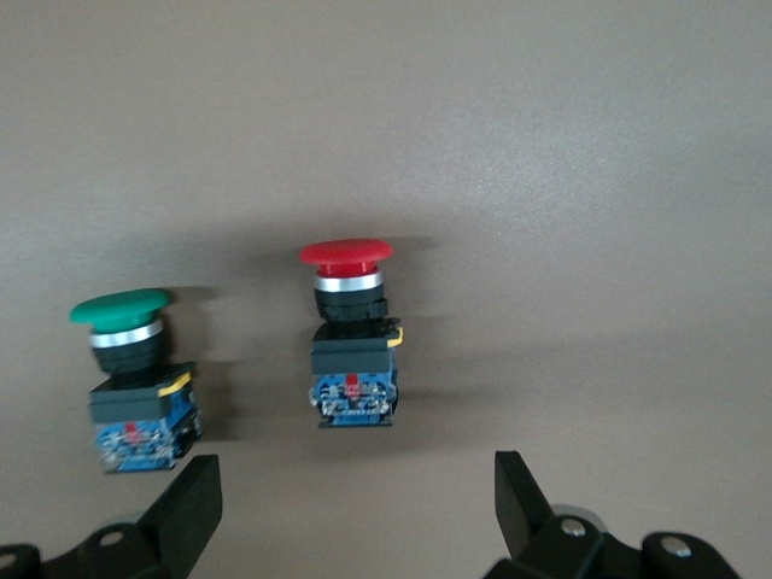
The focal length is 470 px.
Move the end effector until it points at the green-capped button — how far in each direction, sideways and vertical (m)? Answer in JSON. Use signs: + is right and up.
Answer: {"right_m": -0.101, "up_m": 0.047}
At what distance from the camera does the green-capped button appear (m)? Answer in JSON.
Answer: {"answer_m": 0.200}
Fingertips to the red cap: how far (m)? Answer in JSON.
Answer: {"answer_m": 0.078}
